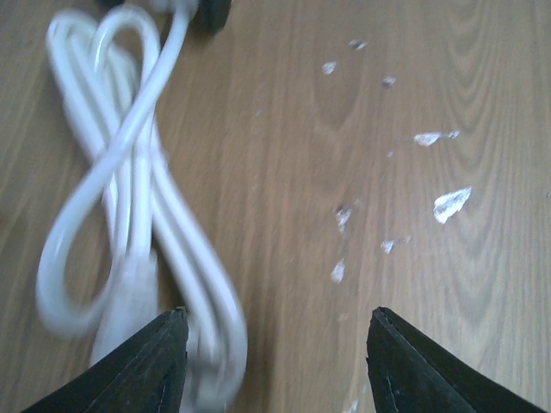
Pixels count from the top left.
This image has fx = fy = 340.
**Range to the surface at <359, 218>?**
Approx. 154 mm

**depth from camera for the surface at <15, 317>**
Approx. 140 mm

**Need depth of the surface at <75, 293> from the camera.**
Approx. 143 mm

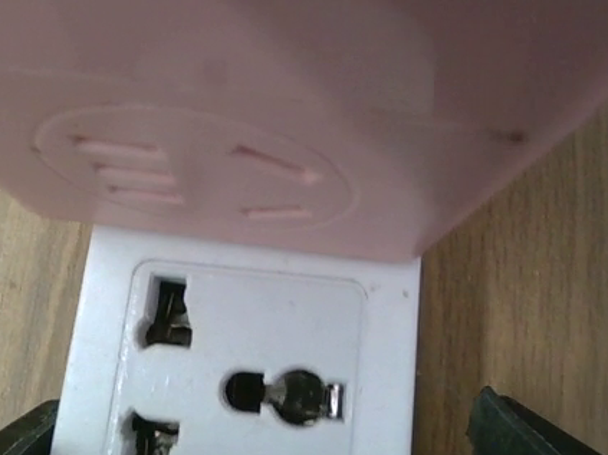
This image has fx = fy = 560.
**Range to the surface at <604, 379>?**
Approx. 110 mm

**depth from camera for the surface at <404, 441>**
Approx. 76 mm

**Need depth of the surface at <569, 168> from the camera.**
Approx. 121 mm

